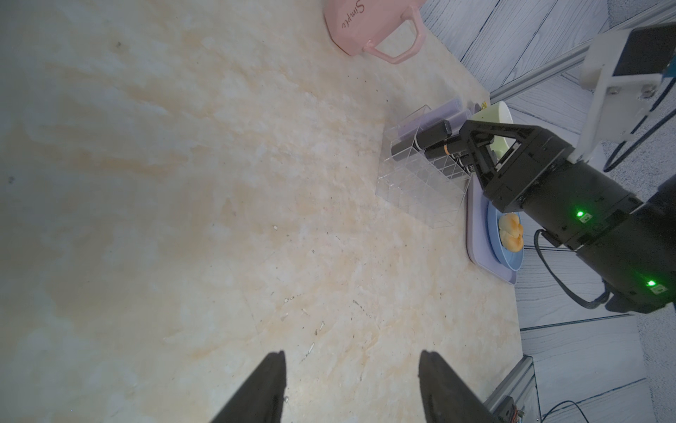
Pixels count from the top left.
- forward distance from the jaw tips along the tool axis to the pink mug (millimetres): 267
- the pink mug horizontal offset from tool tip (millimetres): 16 to the right
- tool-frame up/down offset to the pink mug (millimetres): 158 up
